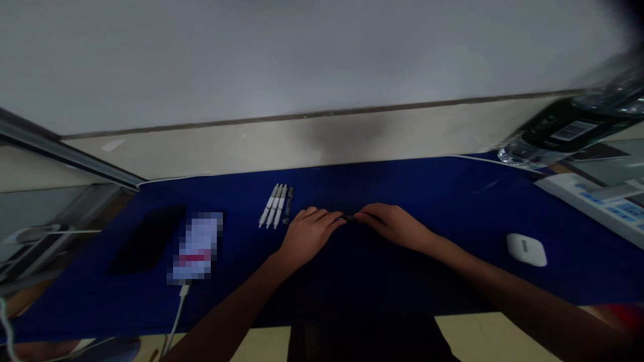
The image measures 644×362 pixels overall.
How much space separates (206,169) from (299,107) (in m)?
0.334

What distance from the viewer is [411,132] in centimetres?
37.3

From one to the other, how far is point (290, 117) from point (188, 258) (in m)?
0.393

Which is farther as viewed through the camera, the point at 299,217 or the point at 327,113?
the point at 327,113

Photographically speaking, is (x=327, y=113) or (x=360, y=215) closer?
(x=360, y=215)

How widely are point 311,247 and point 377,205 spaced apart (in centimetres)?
14.4

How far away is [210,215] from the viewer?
0.346 meters

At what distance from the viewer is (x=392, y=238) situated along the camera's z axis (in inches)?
9.98

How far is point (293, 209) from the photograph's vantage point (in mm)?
365

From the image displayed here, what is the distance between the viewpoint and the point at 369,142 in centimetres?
38.5

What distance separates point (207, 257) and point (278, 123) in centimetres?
35.9

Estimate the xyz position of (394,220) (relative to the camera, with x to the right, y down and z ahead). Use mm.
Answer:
(105, 87, 252)

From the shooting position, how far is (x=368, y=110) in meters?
0.320

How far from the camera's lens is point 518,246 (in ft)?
0.875

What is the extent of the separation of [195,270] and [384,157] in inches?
20.26

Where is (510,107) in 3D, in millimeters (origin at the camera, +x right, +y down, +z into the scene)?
(386, -202, 335)

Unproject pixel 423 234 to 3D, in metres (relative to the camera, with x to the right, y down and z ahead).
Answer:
(0.143, 0.110, 0.237)

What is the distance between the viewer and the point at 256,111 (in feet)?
1.024

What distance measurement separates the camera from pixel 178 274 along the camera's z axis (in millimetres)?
279

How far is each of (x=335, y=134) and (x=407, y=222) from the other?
0.270 m
